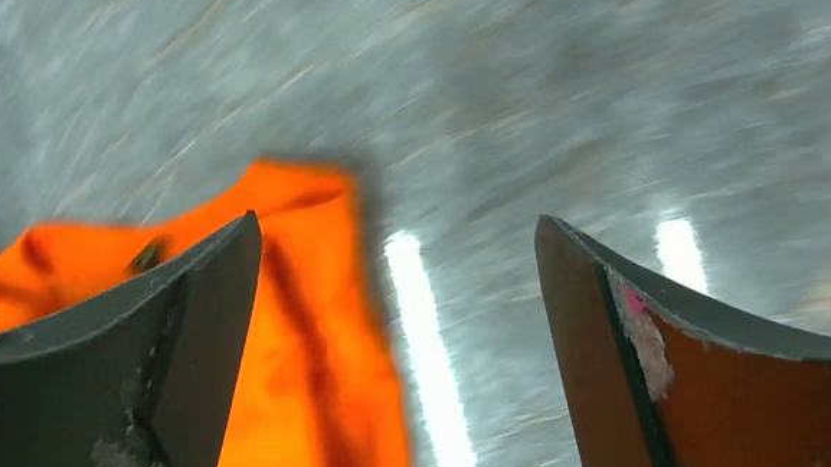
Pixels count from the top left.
To grasp the orange cloth seen at x=316, y=421, the jaws have to slide left.
The range from the camera to the orange cloth seen at x=316, y=421 is 22.5 centimeters.
